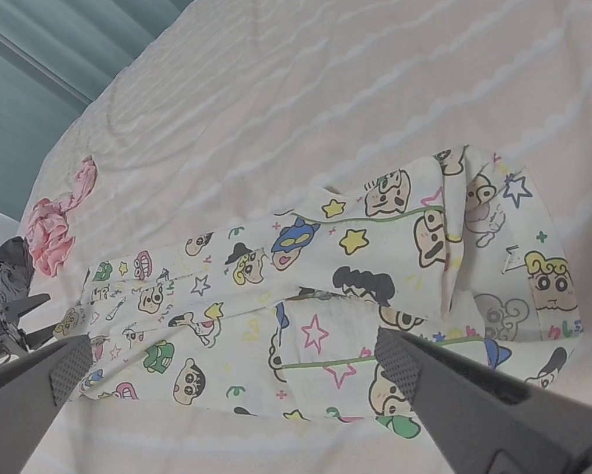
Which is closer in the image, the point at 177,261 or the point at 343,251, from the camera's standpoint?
the point at 343,251

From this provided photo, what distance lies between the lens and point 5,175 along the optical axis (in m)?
1.553

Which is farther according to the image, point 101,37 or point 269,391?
point 101,37

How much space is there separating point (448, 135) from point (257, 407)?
295 mm

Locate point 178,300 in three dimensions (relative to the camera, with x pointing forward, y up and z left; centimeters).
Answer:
(33.2, -7.7, 13.3)

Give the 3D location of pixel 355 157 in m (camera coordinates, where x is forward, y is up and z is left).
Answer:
(0.307, 0.080, -0.063)

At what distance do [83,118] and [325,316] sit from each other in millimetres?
1448

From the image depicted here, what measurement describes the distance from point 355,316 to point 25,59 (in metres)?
1.884

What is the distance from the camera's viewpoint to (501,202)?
0.226 m

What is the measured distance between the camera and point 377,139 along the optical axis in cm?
30.0

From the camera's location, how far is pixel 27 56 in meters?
0.984

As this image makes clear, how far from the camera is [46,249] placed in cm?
60.9

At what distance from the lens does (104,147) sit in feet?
2.362

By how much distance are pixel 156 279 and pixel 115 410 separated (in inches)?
7.50

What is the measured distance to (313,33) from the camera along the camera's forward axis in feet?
1.369

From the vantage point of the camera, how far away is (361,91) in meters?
0.330

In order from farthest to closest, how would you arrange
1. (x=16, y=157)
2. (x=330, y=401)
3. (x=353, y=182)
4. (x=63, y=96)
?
(x=16, y=157), (x=63, y=96), (x=353, y=182), (x=330, y=401)

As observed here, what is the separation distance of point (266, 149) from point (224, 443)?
330 millimetres

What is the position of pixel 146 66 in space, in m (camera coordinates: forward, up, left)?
(0.859, 0.596, 0.510)

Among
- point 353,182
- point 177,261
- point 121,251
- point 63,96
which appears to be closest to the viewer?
point 353,182

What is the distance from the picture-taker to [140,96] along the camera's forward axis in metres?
0.748

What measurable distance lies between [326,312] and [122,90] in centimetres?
110.9

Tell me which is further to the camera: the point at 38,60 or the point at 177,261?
the point at 38,60
